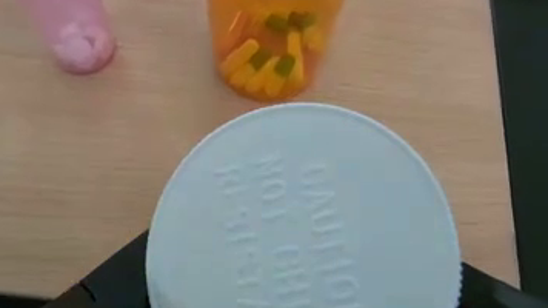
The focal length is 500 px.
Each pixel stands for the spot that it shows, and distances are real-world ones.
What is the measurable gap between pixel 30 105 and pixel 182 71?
0.055m

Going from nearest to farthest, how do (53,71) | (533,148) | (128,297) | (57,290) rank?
(128,297) < (57,290) < (53,71) < (533,148)

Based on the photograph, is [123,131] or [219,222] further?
[123,131]

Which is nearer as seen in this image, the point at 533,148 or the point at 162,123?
the point at 162,123

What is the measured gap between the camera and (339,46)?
0.594ft

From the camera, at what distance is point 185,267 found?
73mm

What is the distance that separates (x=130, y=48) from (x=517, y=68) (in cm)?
17.3

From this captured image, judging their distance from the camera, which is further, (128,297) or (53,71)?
(53,71)

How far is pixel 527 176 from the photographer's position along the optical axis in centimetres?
22.0

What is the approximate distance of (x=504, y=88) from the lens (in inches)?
9.16

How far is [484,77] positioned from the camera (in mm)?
179

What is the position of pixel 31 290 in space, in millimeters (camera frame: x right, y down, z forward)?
(-76, 43, 150)

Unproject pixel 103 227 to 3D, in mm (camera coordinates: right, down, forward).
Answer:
(-55, 24, 158)

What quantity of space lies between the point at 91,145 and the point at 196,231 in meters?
0.107

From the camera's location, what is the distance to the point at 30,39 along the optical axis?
0.181m

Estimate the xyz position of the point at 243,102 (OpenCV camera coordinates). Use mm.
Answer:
(-11, -18, 172)

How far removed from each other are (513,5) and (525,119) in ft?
0.195

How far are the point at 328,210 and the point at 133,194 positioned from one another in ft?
0.340

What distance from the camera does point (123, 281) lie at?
0.075m

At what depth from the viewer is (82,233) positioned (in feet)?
0.515

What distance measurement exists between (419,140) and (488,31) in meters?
0.051

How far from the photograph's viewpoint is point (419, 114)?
0.174 m

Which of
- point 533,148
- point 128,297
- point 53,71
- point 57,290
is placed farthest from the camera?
point 533,148
